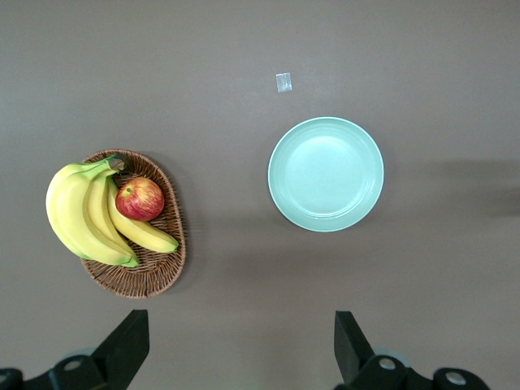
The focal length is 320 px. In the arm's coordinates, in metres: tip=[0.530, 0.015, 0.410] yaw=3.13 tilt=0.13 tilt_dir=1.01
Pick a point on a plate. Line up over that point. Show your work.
Plate: pixel (326, 172)
Spot straight below the gripper: (271, 190)
Gap right in the picture ≈ 0.096 m
Gap up in the picture ≈ 0.026 m
Picture right, in the arm's axes = (cos(yaw), sin(yaw)) = (cos(3.13), sin(3.13)) = (-1.000, 0.012)
Picture up, in the arm's axes = (-sin(yaw), cos(yaw)) = (-0.012, -1.000)
Move = gap right · picture right + gap up · picture up = 0.096 · (-1.000, 0.012) + 0.026 · (-0.012, -1.000) = (-0.096, -0.025) m
New position = tip + move = (0.530, 0.015) + (-0.096, -0.025) = (0.434, -0.010) m
Length of the move = √((-0.096)² + (-0.025)²) = 0.099 m
Lined up to begin with (within 0.02 m)? 0.099 ≥ 0.02, so no
